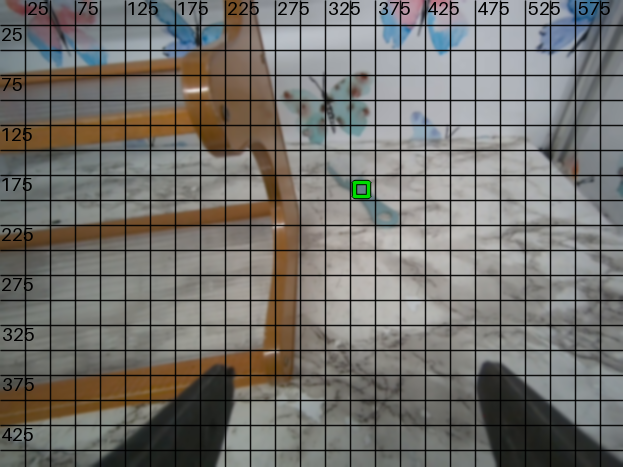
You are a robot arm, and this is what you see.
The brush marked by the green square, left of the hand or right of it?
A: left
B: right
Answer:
B: right
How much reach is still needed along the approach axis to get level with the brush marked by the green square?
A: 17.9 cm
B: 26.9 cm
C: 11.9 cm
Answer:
B: 26.9 cm
